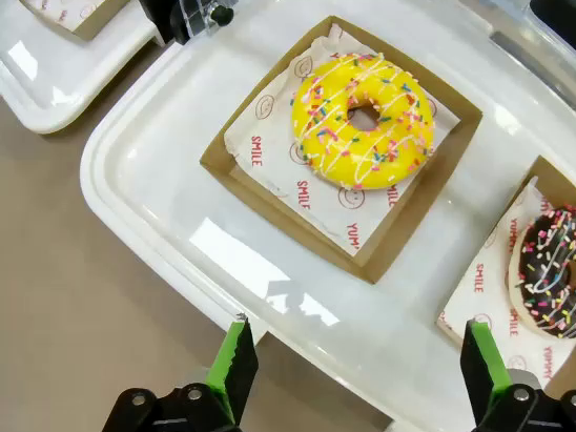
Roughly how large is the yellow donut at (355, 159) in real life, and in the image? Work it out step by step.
Physical size ≈ 8.9 cm
Edges: (292, 121), (431, 121)
Apparent size = 431 - 292 = 139 px
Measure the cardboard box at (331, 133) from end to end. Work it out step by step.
Physical size ≈ 13.6 cm
Edges: (258, 83), (432, 203)
Apparent size = √((432 - 258)² + (203 - 83)²) = 211 px
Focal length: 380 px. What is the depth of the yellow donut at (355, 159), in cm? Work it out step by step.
Depth = focal length · physical size / apparent size = 380 · 8.9 / 139 = 24.3 cm
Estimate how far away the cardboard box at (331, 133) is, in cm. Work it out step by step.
Depth = focal length · physical size / apparent size = 380 · 13.6 / 211 = 24.5 cm
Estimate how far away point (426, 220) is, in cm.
25.7
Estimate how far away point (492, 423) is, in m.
0.08
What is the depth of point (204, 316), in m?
0.24
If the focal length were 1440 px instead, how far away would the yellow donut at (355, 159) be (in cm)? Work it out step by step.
Depth = focal length · physical size / apparent size = 1440 · 8.9 / 139 = 92.2 cm
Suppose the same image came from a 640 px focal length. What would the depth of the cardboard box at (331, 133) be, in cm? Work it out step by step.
Depth = focal length · physical size / apparent size = 640 · 13.6 / 211 = 41.3 cm
